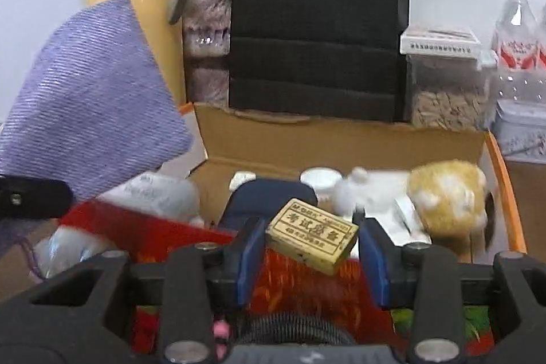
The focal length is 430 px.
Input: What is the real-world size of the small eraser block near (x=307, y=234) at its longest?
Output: 2.9 cm.
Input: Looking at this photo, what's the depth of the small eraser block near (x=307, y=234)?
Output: 14.7 cm.
